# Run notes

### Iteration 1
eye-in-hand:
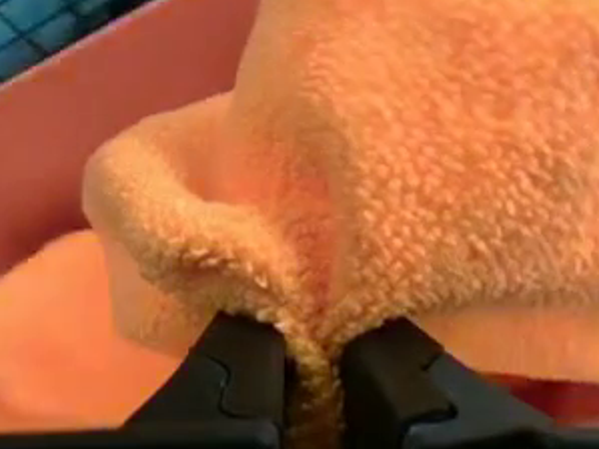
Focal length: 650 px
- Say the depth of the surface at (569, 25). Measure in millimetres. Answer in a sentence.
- In this image, the depth of the surface at (569, 25) is roughly 91 mm.
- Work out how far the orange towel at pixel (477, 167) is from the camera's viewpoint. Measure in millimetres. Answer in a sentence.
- The depth of the orange towel at pixel (477, 167) is 92 mm.

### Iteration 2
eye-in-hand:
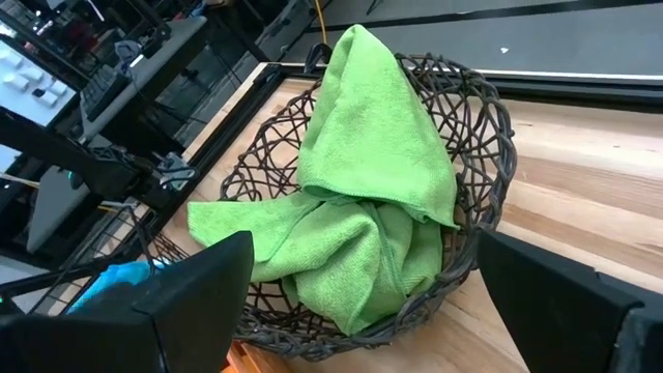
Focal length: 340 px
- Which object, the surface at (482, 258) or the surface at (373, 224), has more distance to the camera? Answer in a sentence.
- Ranking the surface at (482, 258) and the surface at (373, 224) by depth, the farther comes out as the surface at (373, 224).
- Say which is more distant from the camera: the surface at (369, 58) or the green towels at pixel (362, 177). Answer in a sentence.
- As for the surface at (369, 58) and the green towels at pixel (362, 177), the farther away is the surface at (369, 58).
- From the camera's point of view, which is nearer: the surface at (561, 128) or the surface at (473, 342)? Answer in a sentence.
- Weighing the surface at (561, 128) against the surface at (473, 342) for camera distance, the nearer is the surface at (473, 342).
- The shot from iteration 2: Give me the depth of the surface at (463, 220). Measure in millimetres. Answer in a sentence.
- The distance between the lens and the surface at (463, 220) is 316 mm.
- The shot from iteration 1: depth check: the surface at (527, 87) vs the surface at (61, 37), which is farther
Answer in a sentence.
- Given the surface at (527, 87) and the surface at (61, 37), the farther one from the lens is the surface at (61, 37).
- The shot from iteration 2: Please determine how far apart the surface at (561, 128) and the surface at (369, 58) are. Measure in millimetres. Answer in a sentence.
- distance from the surface at (561, 128) to the surface at (369, 58) is roughly 200 mm
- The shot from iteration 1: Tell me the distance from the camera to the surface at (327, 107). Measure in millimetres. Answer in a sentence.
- Measured from the camera, the surface at (327, 107) is 93 mm away.
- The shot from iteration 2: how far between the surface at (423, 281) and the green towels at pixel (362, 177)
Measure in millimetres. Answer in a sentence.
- distance from the surface at (423, 281) to the green towels at pixel (362, 177) is roughly 100 mm
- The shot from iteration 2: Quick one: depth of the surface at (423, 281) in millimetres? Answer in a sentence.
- The estimated depth of the surface at (423, 281) from the camera is 279 mm.
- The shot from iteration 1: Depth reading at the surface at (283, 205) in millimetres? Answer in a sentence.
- In camera coordinates, the surface at (283, 205) has a depth of 96 mm.
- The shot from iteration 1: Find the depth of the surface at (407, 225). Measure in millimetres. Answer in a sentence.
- The camera is separated from the surface at (407, 225) by 89 mm.
